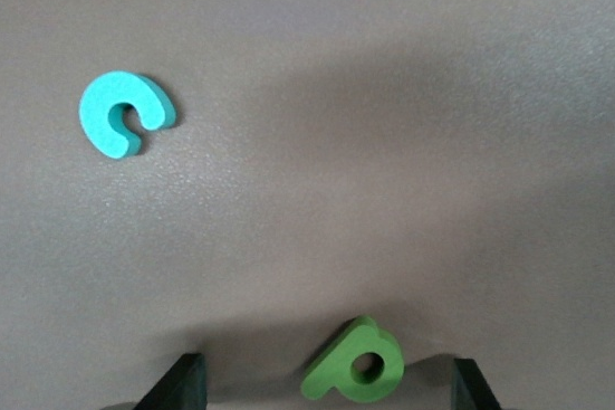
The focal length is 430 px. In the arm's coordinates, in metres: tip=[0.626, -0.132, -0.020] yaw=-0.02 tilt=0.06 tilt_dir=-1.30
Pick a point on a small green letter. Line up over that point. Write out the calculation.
Small green letter: pixel (332, 370)
Going straight down, the gripper lands at: (329, 379)
Offset right in the picture: about 0.003 m
Offset up in the picture: about 0.015 m
Picture right, in the arm's axes = (cos(yaw), sin(yaw)) = (cos(-0.02), sin(-0.02)) = (1.000, -0.020)
Picture up, in the arm's axes = (-sin(yaw), cos(yaw)) = (0.020, 1.000)
Move = offset right * picture right + offset up * picture up = 0.003 * (1.000, -0.020) + 0.015 * (0.020, 1.000) = (0.003, 0.015) m
Goal = tip + move = (0.626, -0.132) + (0.003, 0.015) = (0.629, -0.117) m
Distance to move = sqrt(0.003^2 + 0.015^2) = 0.015 m
Already lined up (within 0.02 m)? 0.015 < 0.02, so yes
